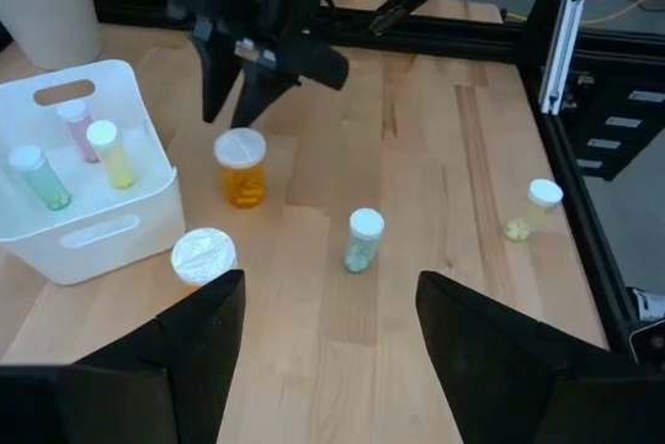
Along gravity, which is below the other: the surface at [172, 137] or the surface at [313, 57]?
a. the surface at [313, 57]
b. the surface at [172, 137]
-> b
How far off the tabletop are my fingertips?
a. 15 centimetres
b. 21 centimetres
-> b
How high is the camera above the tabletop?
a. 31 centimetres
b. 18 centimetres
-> a
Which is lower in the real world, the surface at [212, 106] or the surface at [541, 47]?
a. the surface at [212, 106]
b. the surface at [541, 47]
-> b
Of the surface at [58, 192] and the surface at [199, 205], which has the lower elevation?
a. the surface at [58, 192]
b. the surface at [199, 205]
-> b
